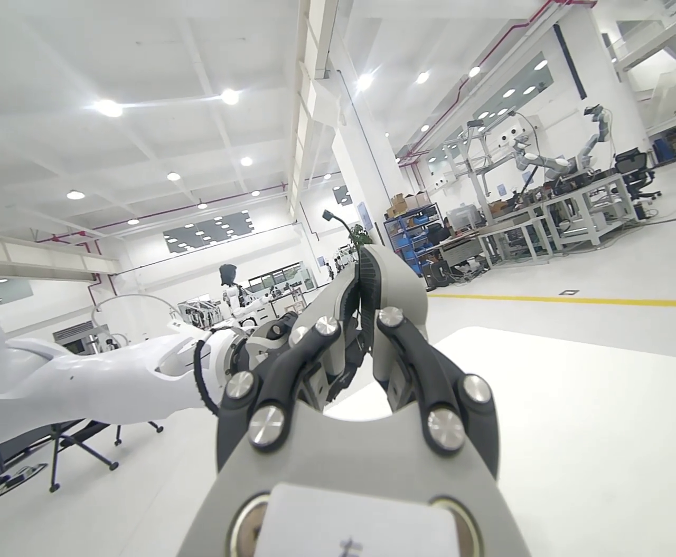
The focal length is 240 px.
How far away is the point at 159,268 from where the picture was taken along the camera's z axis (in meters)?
6.389

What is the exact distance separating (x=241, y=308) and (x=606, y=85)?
7018 millimetres

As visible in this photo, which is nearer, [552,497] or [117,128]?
[552,497]

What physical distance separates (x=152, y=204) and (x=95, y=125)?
2626 millimetres

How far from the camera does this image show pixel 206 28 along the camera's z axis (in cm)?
331.4

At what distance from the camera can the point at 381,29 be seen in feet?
12.793

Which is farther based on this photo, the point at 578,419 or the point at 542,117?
the point at 542,117

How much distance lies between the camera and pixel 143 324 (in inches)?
239.71

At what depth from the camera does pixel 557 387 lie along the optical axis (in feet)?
1.346

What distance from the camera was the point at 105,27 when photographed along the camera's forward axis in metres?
2.907

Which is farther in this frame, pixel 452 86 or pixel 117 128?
pixel 452 86

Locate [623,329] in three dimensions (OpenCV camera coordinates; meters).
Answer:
(1.664, 0.434, 1.474)

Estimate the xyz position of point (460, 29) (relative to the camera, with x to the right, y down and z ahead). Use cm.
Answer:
(190.2, -431.9, 439.2)

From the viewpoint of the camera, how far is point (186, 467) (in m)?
1.769

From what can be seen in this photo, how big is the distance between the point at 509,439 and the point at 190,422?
10.720 feet

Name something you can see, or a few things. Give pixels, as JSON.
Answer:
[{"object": "thin dark zip tie", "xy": [329, 215]}]

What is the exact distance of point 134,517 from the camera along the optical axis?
1451 millimetres

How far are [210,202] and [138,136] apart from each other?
2609 millimetres
